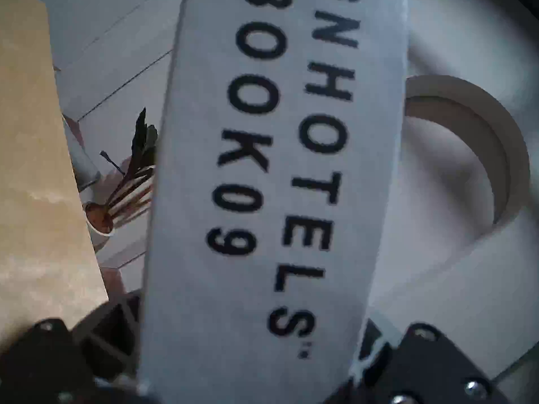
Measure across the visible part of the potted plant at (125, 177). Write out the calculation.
Actual size ≈ 66.8 cm
Edges: (104, 242), (145, 120)
Size in the image = sqrt((145 - 104)^2 + (242 - 120)^2) = 129 px
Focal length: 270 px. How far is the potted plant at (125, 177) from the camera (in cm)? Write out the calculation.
Distance = focal length * actual size / size in the image = 270 * 66.8 / 129 = 139.8 cm
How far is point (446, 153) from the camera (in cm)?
123.8
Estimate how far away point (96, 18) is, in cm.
185.7
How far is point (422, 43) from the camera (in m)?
1.198
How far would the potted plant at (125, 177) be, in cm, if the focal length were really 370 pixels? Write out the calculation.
Distance = focal length * actual size / size in the image = 370 * 66.8 / 129 = 191.6 cm
